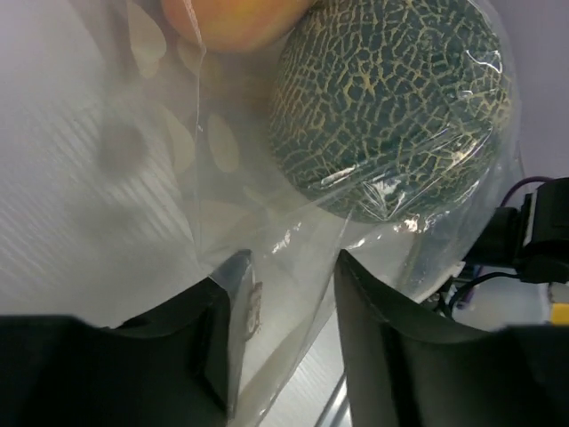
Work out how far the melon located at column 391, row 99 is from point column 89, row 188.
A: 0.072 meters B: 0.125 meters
B: 0.125 meters
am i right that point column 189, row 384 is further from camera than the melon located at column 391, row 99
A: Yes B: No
B: No
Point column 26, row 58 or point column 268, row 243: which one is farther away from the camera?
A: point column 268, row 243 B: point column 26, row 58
A: point column 268, row 243
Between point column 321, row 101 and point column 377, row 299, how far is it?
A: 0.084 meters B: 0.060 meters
A: 0.084 meters
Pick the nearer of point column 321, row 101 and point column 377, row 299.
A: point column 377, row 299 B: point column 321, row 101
A: point column 377, row 299
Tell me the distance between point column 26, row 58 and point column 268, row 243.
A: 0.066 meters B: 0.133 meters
B: 0.133 meters
